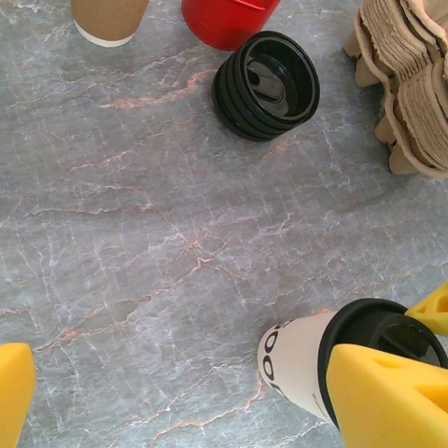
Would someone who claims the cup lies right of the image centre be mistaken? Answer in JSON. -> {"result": "yes"}
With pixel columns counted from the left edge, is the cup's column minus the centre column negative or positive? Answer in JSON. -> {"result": "negative"}
